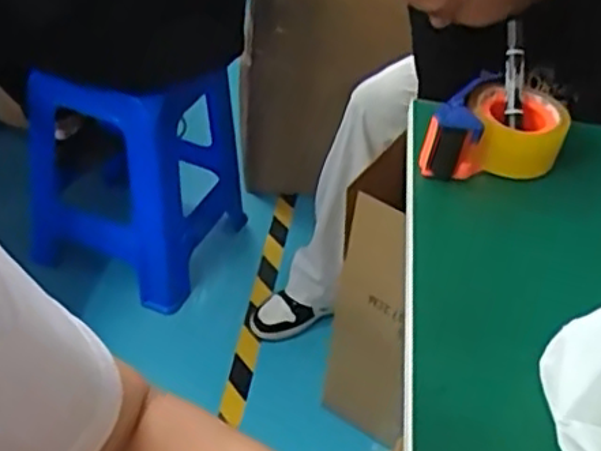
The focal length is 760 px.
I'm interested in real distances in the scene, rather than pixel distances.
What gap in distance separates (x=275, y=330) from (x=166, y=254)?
283 mm

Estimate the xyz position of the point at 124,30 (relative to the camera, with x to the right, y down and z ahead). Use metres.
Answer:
(-0.350, -0.388, 1.523)

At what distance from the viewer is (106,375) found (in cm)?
38.1

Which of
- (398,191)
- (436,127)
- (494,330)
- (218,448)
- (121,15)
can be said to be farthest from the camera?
(121,15)

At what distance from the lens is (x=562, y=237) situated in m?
0.725

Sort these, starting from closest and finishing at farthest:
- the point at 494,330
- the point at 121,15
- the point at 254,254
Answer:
the point at 494,330, the point at 121,15, the point at 254,254

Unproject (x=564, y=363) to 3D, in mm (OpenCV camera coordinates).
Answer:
(174, 91, 503)

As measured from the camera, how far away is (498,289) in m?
0.762

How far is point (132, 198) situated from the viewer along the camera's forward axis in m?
1.544

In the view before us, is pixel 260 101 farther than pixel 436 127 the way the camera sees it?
Yes

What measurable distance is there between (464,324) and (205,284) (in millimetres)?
1059

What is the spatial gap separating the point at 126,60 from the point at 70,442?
1301mm

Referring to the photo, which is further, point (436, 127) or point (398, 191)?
point (398, 191)

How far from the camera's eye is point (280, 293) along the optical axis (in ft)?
5.254

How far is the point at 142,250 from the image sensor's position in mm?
1589

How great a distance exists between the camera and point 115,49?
5.000ft

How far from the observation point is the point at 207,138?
68.05 inches

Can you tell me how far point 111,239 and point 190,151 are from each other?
313 mm

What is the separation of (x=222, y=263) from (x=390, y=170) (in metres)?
0.852

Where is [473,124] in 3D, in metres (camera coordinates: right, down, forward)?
(0.155, -0.090, 0.687)

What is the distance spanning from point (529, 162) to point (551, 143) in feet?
0.087

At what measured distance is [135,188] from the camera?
5.017 feet

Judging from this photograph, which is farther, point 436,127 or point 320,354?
point 320,354
